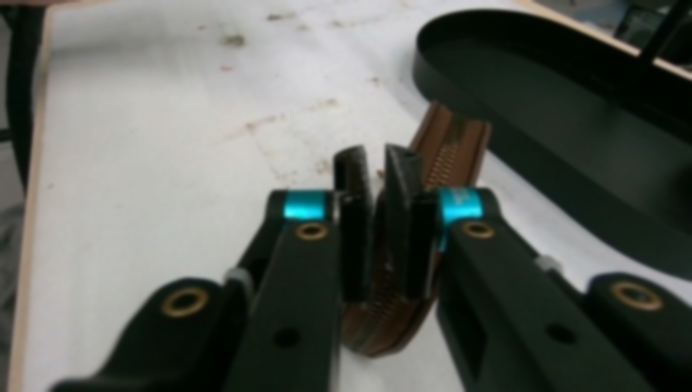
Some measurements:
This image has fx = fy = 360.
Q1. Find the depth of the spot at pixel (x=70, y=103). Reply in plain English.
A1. Seen from the camera, the spot at pixel (x=70, y=103) lies at a depth of 28.7cm.

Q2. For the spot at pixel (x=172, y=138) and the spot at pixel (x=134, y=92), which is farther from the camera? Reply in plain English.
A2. Looking at the spot at pixel (x=172, y=138) and the spot at pixel (x=134, y=92), the one further back is the spot at pixel (x=134, y=92).

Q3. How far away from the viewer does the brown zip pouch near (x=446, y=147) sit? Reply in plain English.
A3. The distance between the camera and the brown zip pouch near (x=446, y=147) comes out to 13.7cm.

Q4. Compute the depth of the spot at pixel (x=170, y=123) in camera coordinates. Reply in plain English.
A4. Seen from the camera, the spot at pixel (x=170, y=123) lies at a depth of 27.0cm.

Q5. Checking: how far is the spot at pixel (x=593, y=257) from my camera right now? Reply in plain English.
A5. The spot at pixel (x=593, y=257) lies at roughly 19.5cm from the camera.

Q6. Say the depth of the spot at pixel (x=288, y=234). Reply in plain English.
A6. The scene depth at the spot at pixel (x=288, y=234) is 7.4cm.

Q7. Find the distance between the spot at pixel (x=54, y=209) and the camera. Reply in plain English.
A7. The spot at pixel (x=54, y=209) appears at a camera distance of 21.4cm.

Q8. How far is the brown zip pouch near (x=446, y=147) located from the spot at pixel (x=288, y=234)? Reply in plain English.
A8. The straight-line distance between the brown zip pouch near (x=446, y=147) and the spot at pixel (x=288, y=234) is 8.5cm.

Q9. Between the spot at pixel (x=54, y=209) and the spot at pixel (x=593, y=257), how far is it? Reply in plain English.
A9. From the spot at pixel (x=593, y=257) to the spot at pixel (x=54, y=209) it is 31.6cm.

